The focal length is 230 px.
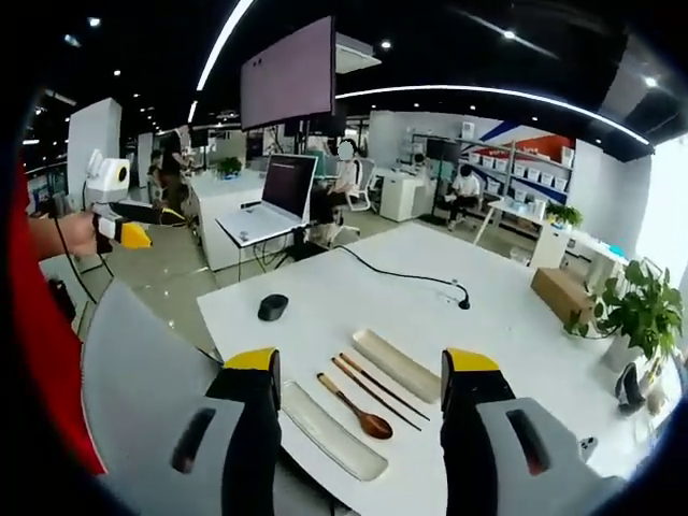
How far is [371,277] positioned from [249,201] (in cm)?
192.2

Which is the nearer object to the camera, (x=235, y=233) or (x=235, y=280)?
(x=235, y=233)

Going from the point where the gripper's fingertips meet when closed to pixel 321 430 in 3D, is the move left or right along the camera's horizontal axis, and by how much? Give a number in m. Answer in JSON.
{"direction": "left", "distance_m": 0.065}

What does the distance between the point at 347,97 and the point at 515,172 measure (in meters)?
4.592

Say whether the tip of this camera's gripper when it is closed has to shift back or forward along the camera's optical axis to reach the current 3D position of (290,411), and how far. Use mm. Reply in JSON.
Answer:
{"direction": "forward", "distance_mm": 189}

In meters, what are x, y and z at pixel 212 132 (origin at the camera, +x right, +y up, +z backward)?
(-2.972, 2.491, -3.589)

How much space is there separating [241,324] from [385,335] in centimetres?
35.9

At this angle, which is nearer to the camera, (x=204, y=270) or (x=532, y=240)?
(x=204, y=270)

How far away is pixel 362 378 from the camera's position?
402 mm

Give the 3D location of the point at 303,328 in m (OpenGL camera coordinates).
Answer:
(-0.122, -0.186, -0.518)

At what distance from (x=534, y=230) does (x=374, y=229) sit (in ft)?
11.209

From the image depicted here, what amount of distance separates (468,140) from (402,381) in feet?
18.961

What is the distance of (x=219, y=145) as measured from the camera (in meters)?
3.753

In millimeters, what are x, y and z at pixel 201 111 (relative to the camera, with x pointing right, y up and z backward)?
(-3523, 3242, -3591)

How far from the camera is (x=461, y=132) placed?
463.9cm

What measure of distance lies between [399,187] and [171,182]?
410.3 centimetres

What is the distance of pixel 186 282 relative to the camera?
1906 mm

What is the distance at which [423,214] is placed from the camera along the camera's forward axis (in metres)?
4.701

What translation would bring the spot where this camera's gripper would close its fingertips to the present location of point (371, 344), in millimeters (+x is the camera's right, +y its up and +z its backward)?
(27, -152, -348)

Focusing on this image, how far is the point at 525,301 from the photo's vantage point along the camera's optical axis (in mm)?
657

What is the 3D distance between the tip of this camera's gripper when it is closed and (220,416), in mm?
96

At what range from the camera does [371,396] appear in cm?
36.5

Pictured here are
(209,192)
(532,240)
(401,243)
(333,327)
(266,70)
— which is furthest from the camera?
(532,240)

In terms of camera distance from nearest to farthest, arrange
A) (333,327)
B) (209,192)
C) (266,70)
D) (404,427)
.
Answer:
(404,427), (333,327), (266,70), (209,192)

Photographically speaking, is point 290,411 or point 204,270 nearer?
point 290,411

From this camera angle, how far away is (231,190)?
207.3cm

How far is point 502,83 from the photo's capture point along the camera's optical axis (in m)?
2.510
